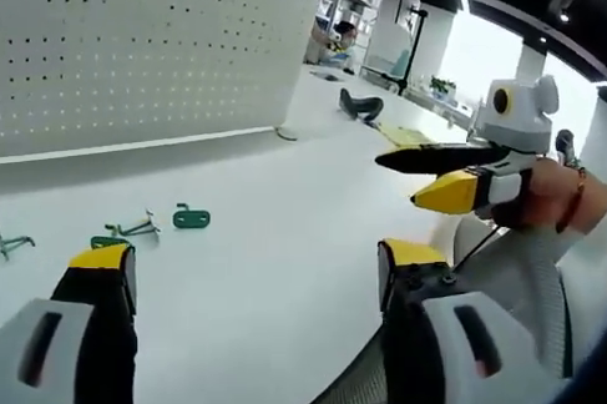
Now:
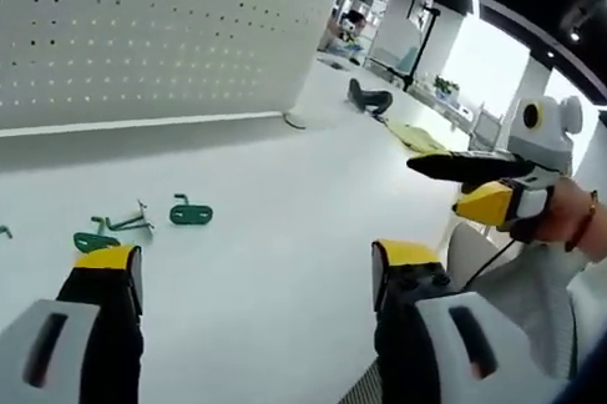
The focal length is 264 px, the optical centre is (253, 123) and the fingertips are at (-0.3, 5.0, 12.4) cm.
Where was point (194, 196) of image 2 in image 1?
[193, 204]
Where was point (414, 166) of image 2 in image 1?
[382, 162]
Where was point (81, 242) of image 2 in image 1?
[97, 245]
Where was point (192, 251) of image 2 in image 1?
[194, 253]
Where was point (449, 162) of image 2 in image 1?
[417, 155]
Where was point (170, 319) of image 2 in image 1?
[171, 321]
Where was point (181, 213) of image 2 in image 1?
[182, 218]
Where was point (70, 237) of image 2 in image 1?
[88, 241]
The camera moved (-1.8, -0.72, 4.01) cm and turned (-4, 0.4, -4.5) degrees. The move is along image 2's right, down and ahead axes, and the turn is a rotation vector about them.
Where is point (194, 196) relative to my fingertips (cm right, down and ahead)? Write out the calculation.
Match in image 1: (193, 204)
Lens distortion: too large to triangulate
Depth ≈ 29.4 cm
Right of the camera ≈ -6.9 cm
Down from the camera ≈ 8.5 cm
Offset = (right, down, depth) − fingertips = (-6.9, 8.5, 29.4) − (-0.3, 5.0, 12.4) = (-6.6, 3.5, 17.0) cm
Is that point where the fingertips would close? no
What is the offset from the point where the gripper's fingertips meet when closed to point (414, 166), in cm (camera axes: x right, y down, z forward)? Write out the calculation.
Match in image 1: (382, 162)
Lens distortion: too large to triangulate
Depth ≈ 21.4 cm
Right of the camera ≈ 15.2 cm
Down from the camera ≈ 4.1 cm
Offset = (right, down, depth) − fingertips = (15.2, 4.1, 21.4) − (-0.3, 5.0, 12.4) = (15.5, -0.9, 9.0) cm
Is that point where the fingertips would close? no
